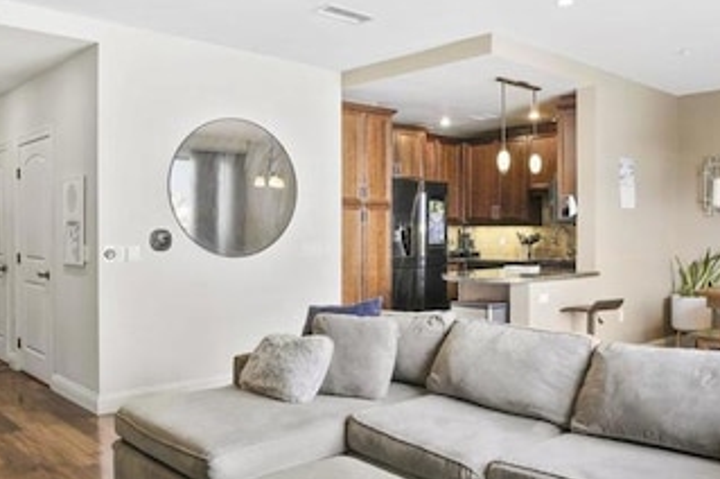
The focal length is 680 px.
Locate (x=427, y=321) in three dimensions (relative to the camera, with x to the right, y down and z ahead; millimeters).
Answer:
(393, 461, 3802)

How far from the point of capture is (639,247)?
6.66 metres

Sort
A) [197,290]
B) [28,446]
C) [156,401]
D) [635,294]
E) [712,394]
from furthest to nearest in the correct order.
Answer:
[635,294]
[197,290]
[28,446]
[156,401]
[712,394]

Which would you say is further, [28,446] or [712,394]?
[28,446]

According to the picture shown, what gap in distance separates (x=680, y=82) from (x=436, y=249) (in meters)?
3.15

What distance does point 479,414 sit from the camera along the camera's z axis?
121 inches

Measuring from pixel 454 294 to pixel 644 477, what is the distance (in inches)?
227

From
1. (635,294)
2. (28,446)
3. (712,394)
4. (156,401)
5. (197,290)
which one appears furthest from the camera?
(635,294)

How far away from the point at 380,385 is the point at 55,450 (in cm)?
208

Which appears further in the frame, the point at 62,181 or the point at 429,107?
the point at 429,107

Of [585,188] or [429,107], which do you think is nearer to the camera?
[585,188]

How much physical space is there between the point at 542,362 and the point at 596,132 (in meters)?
3.66

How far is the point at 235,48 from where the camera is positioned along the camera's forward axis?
18.5 feet

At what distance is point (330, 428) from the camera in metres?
3.12

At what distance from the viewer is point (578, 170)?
617 centimetres

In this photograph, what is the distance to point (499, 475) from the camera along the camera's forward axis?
8.12 feet

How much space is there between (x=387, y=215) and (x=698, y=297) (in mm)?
3358

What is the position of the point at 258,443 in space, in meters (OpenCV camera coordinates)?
(-0.40, 0.85, 2.90)

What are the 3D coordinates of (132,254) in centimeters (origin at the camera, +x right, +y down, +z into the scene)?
(-162, 11, 519)

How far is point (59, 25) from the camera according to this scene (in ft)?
15.9

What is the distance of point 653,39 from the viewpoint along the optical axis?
16.7ft

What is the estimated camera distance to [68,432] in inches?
181

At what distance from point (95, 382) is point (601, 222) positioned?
14.3 ft
